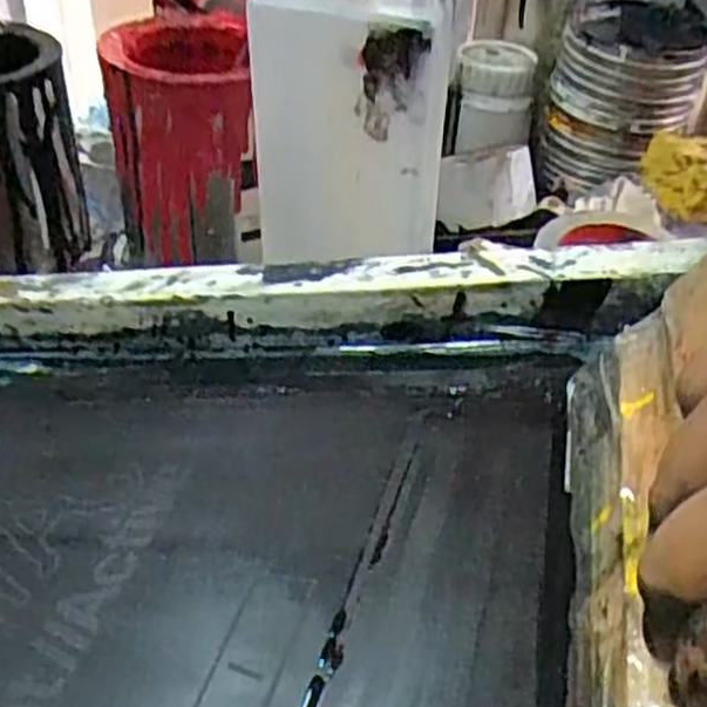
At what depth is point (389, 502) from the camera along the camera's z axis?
12.60 inches

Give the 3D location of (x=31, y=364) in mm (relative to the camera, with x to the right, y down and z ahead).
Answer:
(-162, 6, 457)

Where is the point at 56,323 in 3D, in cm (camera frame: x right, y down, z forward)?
(-14.6, -1.4, 44.8)

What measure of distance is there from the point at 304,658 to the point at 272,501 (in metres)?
0.077

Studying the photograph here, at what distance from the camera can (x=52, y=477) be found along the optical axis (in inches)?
14.60

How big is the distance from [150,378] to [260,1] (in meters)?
0.186

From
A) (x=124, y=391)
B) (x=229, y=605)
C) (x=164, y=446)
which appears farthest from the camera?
(x=124, y=391)

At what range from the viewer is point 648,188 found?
1.933 ft

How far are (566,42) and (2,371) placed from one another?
1.440ft

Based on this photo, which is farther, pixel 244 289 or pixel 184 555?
pixel 244 289

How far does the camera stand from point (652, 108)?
61.8 centimetres

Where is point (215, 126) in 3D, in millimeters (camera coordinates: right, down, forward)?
(-75, -124, 497)

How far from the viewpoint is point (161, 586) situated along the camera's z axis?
12.16 inches

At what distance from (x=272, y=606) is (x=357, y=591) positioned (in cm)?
2.8

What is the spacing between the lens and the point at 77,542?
1.106ft

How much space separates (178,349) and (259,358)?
44 mm

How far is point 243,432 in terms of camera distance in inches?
14.61

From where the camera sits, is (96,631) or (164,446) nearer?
(96,631)

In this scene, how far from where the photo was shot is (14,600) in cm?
31.7

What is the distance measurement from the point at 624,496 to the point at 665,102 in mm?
456

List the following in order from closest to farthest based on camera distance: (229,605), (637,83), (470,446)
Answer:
(229,605) → (470,446) → (637,83)

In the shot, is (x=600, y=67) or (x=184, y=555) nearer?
(x=184, y=555)

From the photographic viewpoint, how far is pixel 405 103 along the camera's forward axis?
445 millimetres
